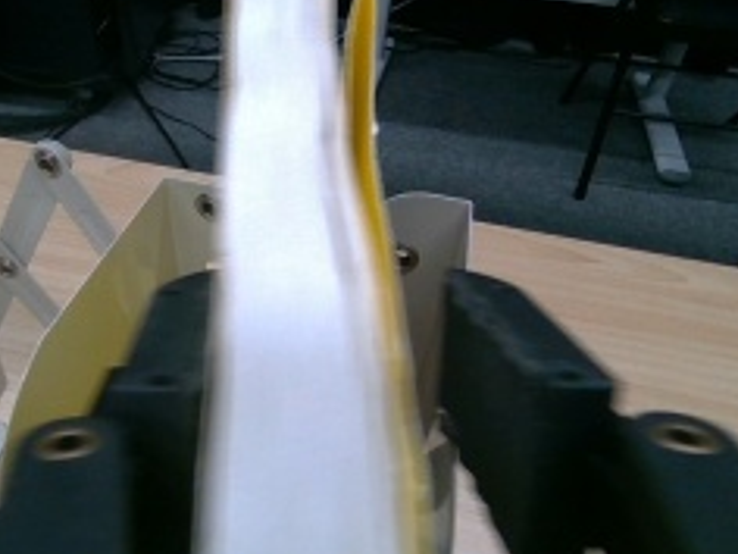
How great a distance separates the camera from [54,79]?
5.121ft

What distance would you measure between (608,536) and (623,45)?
1.56m

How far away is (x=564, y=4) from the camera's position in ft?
6.65

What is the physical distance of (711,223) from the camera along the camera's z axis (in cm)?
160.1

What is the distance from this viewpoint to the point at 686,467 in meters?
0.07

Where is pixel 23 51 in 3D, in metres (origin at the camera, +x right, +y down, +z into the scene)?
(-0.821, -0.538, 1.513)

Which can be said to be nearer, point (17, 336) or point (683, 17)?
point (17, 336)

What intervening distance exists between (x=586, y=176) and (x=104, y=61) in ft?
3.82

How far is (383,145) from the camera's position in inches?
66.14

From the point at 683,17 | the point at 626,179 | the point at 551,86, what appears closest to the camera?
the point at 683,17

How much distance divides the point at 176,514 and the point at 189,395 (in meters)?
0.01

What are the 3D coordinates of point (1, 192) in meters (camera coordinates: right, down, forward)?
(-0.238, -0.055, 0.411)

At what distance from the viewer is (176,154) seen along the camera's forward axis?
1.56 meters

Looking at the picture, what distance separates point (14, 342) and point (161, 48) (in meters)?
1.81

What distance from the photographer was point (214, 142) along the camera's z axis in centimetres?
162.7

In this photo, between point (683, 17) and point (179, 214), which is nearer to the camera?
point (179, 214)

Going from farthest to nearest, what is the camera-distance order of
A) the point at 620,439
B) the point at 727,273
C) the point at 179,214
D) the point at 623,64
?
the point at 623,64, the point at 727,273, the point at 179,214, the point at 620,439

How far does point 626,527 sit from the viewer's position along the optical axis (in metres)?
0.07

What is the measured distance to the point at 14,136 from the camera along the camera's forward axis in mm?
1514

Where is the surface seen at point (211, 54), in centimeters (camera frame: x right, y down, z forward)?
(-46.6, -65.3, 194.8)

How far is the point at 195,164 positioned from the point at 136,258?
4.706 feet

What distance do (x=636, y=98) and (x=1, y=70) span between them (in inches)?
64.46

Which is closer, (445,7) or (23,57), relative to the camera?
(23,57)
